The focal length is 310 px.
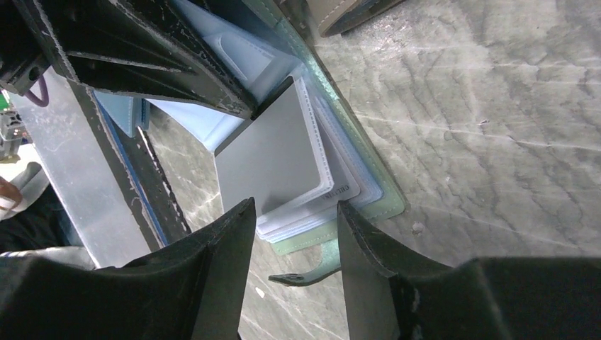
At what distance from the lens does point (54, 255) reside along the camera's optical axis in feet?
2.869

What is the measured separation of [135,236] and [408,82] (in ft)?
1.323

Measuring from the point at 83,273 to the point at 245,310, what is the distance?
269mm

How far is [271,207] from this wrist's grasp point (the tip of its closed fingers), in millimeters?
12

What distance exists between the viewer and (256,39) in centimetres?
13.4

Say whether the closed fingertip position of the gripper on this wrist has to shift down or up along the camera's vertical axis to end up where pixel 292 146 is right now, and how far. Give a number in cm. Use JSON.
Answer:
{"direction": "up", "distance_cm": 2.9}

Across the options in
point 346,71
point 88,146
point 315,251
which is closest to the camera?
point 346,71

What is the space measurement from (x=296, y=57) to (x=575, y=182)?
11.5 centimetres

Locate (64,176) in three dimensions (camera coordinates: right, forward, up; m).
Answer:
(-0.431, 0.542, -0.013)

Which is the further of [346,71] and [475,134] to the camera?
[346,71]

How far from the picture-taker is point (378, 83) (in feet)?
0.411

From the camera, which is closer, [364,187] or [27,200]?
[364,187]

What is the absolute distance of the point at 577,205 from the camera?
98 mm

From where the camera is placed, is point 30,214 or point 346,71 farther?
point 30,214

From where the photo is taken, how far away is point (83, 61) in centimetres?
13.1

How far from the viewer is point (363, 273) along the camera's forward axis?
7.5 cm

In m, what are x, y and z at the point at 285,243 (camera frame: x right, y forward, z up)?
(-0.013, 0.202, -0.049)

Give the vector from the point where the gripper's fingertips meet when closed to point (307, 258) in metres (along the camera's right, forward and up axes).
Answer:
(0.007, 0.046, -0.039)

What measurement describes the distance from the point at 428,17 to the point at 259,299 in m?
0.235

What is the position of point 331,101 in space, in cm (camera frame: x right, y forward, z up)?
(1.2, 14.2, 3.1)

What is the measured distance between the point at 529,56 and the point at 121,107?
249mm

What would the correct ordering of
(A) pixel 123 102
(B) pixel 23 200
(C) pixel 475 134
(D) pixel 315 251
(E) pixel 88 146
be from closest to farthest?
1. (C) pixel 475 134
2. (D) pixel 315 251
3. (A) pixel 123 102
4. (E) pixel 88 146
5. (B) pixel 23 200

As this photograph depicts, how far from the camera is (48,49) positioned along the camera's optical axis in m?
0.121

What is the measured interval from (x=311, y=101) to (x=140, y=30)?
76 mm

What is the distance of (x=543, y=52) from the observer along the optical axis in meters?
0.090

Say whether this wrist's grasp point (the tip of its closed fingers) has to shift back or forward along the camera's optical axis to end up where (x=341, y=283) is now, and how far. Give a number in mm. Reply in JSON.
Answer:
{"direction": "forward", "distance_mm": 35}

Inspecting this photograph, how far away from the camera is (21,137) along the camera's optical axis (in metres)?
0.680
